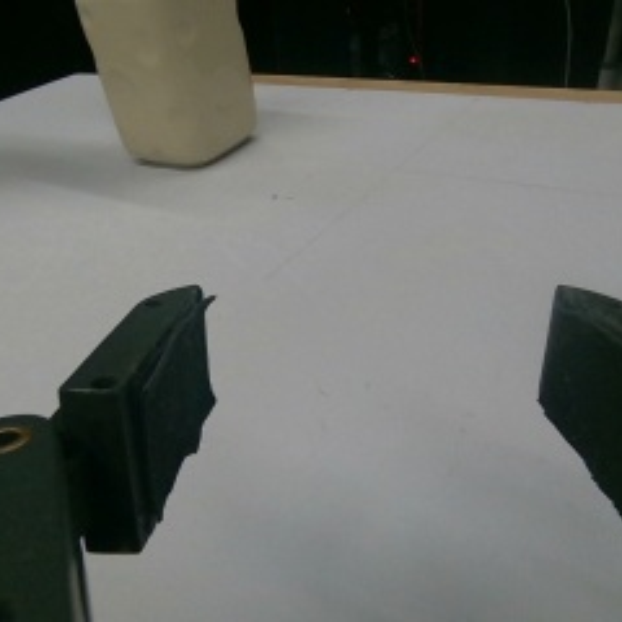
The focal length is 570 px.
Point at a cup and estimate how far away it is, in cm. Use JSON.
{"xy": [169, 79], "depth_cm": 34.0}
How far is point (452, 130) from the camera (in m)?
0.39
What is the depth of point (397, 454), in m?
0.17
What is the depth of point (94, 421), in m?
0.07
